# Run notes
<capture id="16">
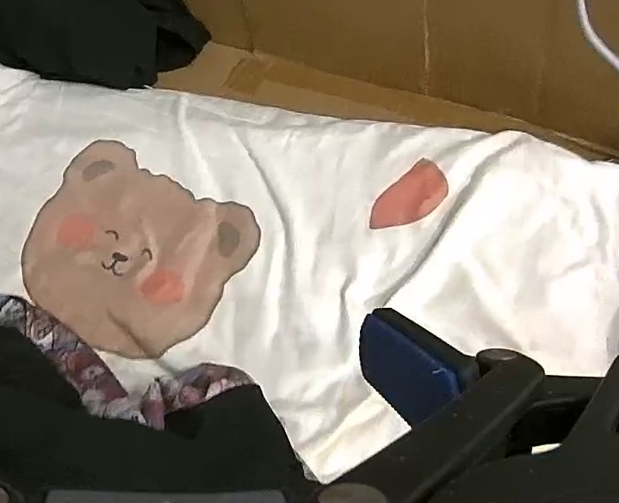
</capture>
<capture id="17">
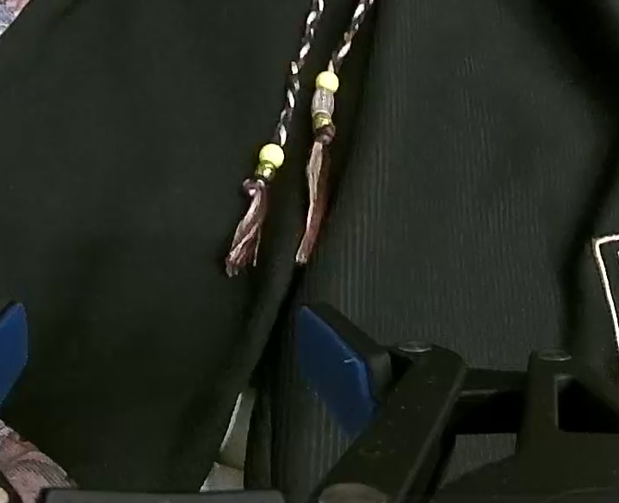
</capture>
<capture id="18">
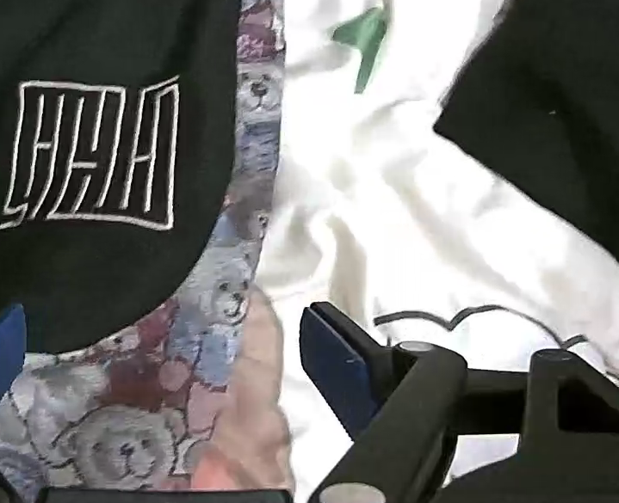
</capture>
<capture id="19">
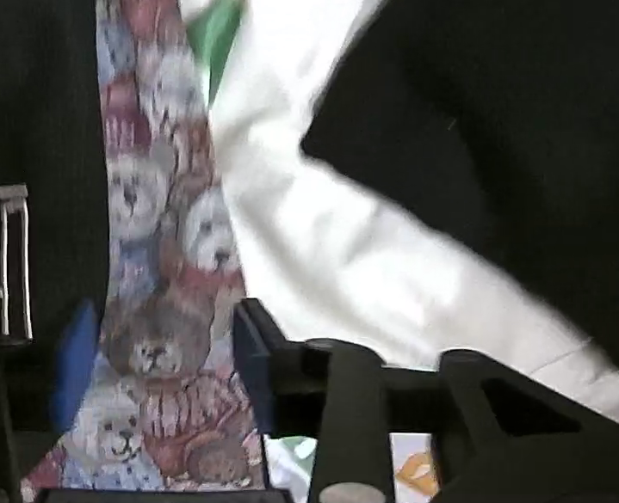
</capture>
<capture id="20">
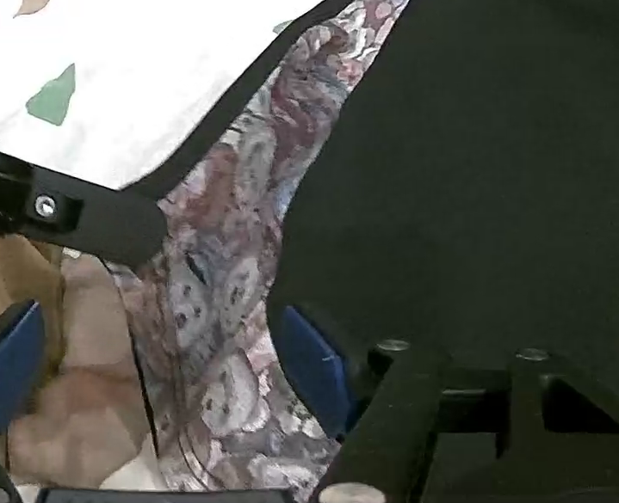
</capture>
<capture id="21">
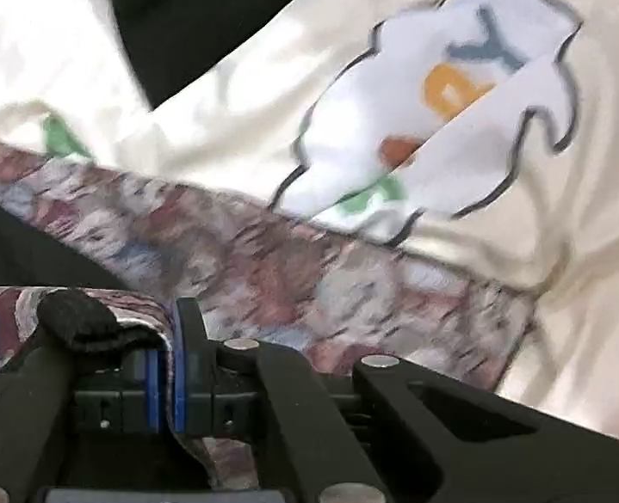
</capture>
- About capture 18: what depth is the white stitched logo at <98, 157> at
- Approx. 0.265 m.
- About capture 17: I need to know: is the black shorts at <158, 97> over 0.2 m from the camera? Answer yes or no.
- Yes.
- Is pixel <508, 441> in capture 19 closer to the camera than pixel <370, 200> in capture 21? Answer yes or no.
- Yes.
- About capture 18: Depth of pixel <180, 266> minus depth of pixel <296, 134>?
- Approx. -0.047 m.
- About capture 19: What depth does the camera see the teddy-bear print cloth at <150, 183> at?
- Approx. 0.247 m.
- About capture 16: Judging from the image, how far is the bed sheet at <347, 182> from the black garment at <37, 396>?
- Approx. 0.310 m.
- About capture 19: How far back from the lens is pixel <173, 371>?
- Approx. 0.248 m.
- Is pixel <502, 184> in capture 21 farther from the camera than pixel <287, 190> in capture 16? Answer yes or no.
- No.
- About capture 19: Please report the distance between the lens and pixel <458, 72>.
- Approx. 0.261 m.
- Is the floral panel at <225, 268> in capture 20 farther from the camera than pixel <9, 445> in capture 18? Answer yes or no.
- Yes.
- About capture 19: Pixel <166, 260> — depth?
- Approx. 0.249 m.
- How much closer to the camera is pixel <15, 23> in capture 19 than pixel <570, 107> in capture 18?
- 0.087 m.
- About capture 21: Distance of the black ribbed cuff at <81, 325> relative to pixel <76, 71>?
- Approx. 0.318 m.
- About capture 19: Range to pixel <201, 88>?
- Approx. 0.255 m.
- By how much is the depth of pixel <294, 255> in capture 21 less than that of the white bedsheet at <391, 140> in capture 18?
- 0.060 m.
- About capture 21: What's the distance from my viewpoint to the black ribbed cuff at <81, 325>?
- Approx. 0.096 m.
